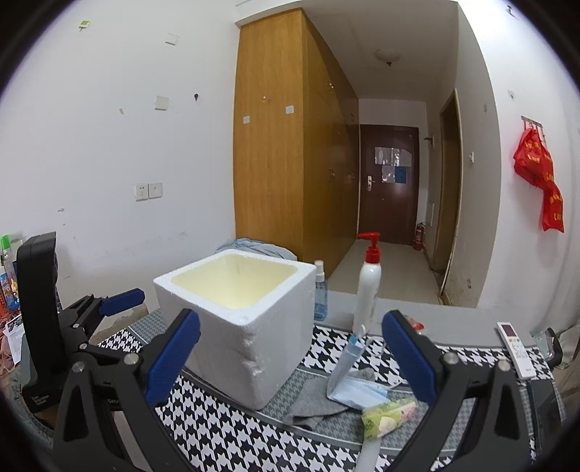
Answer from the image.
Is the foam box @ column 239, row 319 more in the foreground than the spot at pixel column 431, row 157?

yes

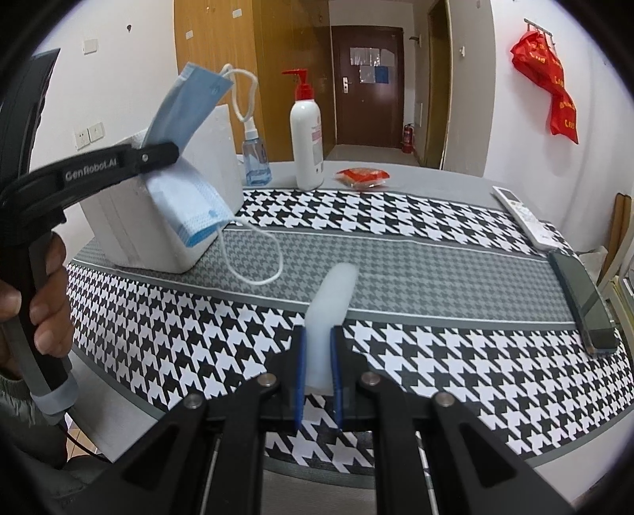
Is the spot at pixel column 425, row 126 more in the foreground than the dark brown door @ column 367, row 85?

yes

